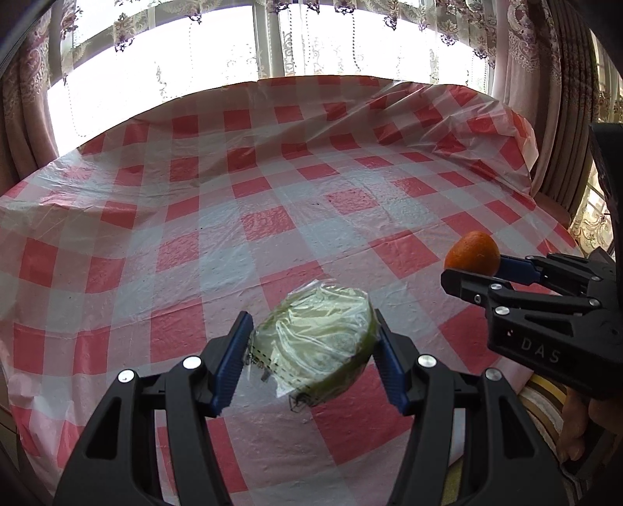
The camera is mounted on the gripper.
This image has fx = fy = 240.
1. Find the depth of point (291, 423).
~4.9 inches
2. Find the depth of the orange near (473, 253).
~5.1 inches
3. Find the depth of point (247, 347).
~4.0 inches
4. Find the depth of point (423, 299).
~7.4 inches
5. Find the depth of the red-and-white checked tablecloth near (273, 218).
~11.3 inches
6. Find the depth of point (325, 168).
~15.5 inches
